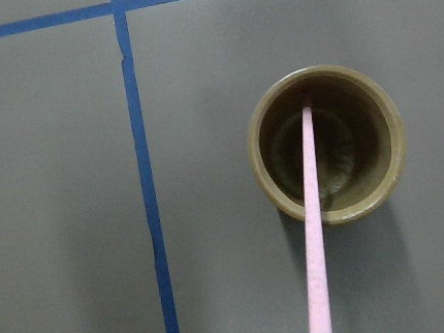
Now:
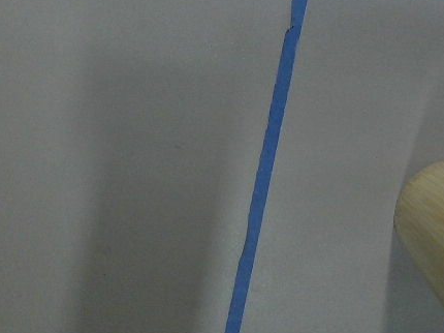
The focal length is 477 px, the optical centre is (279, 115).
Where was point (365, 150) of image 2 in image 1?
[220, 129]
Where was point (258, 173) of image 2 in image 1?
[142, 184]
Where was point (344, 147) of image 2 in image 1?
[203, 133]
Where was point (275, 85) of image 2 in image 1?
[128, 107]
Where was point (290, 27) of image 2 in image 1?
[123, 58]
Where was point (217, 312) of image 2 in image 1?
[153, 320]
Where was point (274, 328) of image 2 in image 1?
[207, 312]
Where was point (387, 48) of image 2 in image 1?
[205, 43]
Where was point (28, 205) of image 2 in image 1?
out of view
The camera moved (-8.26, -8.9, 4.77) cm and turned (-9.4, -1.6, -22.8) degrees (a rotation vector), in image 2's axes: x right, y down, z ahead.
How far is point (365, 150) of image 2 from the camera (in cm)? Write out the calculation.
In image 1: (220, 129)
Lens distortion: small
With the camera's turn undone = (220, 129) rotated by (9.4, 1.6, 22.8) degrees = (247, 31)
Disparity in y = 31 - 150 = -119 px
Pixels from centre = 31 - 115 = -84 px
Depth = (focal length * move down - pixels from centre * move ahead) / disparity = (477 * (-8.9) - (-84) * 4.77) / (-119) = (-4245.3 - (-400.68)) / (-119) = -3844.62 / (-119) = 32.3 cm
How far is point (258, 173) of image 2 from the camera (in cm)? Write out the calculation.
In image 1: (142, 184)
Lens distortion: small
With the camera's turn undone = (142, 184) rotated by (9.4, 1.6, 22.8) degrees = (156, 52)
Disparity in y = 52 - 173 = -121 px
Pixels from centre = 52 - 115 = -63 px
Depth = (focal length * move down - pixels from centre * move ahead) / disparity = (477 * (-8.9) - (-63) * 4.77) / (-121) = (-4245.3 - (-300.51)) / (-121) = -3944.79 / (-121) = 32.6 cm
